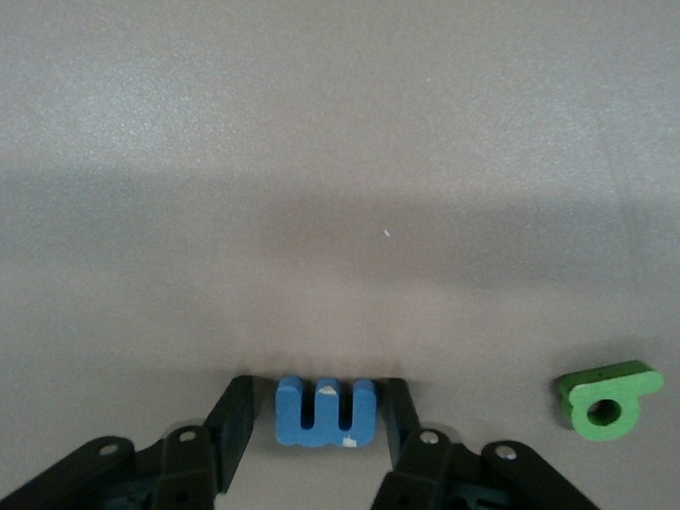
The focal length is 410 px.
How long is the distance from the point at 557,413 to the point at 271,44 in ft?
0.540

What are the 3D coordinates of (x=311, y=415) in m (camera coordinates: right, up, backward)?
(-0.012, -0.059, -0.155)

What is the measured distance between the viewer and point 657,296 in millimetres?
144

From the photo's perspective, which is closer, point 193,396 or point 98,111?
point 98,111

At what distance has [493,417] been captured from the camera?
15.4cm

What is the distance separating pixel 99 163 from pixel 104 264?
0.114 ft

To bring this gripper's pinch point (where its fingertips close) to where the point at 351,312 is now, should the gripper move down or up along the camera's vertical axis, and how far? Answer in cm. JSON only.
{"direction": "up", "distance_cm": 4.3}

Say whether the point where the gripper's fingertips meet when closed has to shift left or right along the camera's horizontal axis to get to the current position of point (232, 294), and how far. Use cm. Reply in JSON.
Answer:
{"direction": "left", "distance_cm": 2.9}

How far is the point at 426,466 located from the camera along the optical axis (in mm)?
99

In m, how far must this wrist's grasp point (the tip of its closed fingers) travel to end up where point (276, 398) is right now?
0.027

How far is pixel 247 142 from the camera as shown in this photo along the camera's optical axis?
0.445 feet

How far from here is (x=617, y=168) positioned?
0.135 meters

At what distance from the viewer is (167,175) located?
0.453 ft

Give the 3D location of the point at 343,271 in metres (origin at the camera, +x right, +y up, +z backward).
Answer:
(0.000, -0.004, -0.144)

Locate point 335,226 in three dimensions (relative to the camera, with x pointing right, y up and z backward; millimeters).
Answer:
(-3, 11, -141)

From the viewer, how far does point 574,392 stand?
14.3cm

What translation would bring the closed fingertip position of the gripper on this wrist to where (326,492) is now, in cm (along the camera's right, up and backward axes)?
(0.4, -3.0, 0.2)

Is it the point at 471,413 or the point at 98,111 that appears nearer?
the point at 98,111

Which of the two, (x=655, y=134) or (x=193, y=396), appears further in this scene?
(x=193, y=396)

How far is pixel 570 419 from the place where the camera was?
0.146 meters

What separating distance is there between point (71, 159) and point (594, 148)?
174mm

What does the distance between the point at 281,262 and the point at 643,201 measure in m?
0.124

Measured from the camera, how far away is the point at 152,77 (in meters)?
0.132

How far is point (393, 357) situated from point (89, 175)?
0.123m
